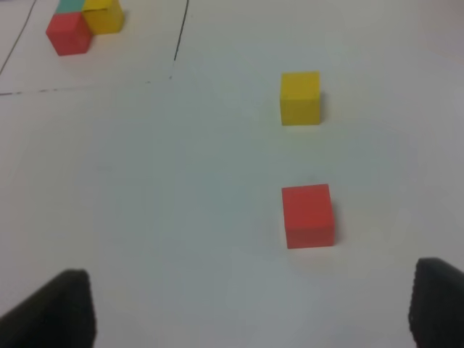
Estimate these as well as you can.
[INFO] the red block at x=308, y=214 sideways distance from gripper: 66 millimetres right
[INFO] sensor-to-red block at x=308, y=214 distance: 366 millimetres
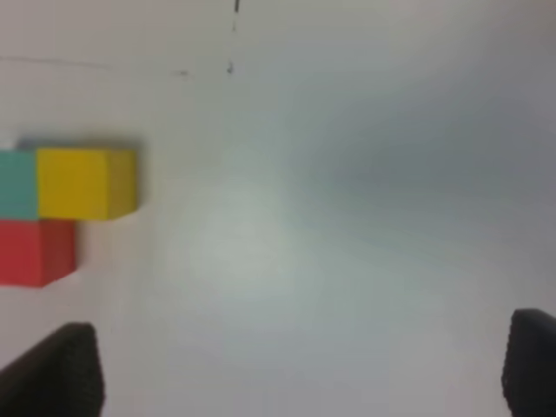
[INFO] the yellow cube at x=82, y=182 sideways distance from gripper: 103 millimetres left
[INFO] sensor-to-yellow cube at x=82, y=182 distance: 286 millimetres
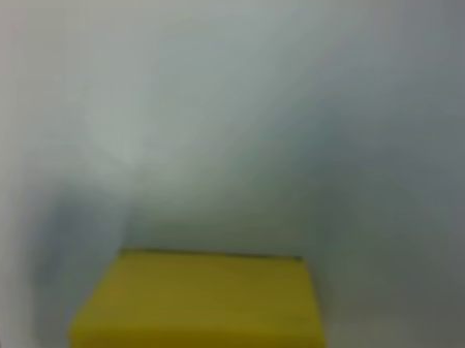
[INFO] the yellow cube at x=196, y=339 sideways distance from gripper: 8 millimetres left
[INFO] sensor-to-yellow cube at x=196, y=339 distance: 90 millimetres
